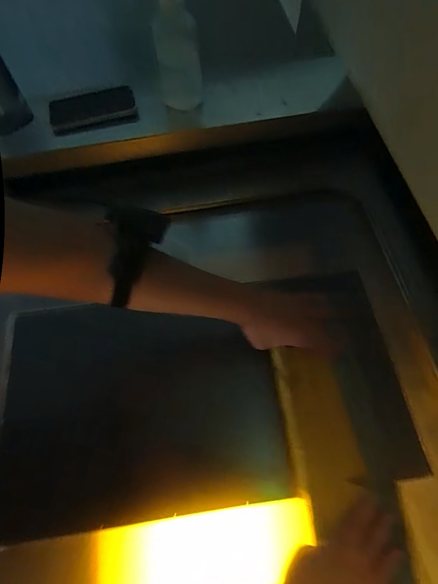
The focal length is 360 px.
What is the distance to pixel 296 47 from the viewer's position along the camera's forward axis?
615mm

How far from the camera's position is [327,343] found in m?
0.54

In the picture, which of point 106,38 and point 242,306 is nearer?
point 242,306

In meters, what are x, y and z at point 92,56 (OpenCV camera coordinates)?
(-0.281, -0.525, 0.808)

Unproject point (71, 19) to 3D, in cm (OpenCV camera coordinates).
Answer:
(-31.3, -58.0, 77.0)

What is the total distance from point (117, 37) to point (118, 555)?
36.16 inches

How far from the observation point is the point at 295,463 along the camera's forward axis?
48.2 cm

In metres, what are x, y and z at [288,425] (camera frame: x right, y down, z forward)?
(0.096, 0.184, 0.500)

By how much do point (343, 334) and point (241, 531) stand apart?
1.056ft

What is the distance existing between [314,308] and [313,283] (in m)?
0.04

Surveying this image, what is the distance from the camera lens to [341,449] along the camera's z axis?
49.0 cm

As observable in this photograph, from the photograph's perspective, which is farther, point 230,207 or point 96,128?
point 230,207

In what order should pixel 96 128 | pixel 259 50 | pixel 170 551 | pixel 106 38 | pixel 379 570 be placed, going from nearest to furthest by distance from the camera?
pixel 379 570 < pixel 170 551 < pixel 96 128 < pixel 259 50 < pixel 106 38

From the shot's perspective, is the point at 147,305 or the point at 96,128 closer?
the point at 147,305

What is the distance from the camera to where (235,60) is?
2.397 feet

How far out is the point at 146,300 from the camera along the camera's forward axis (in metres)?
0.45

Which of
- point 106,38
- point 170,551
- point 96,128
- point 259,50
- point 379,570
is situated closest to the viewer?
point 379,570

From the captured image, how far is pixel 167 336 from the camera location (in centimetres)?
71.2

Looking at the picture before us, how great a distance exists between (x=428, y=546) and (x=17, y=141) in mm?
941

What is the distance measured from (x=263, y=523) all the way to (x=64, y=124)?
27.67 inches

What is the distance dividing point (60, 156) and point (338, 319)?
1.776 ft

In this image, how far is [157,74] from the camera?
71.8 centimetres

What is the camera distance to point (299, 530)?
1.653ft
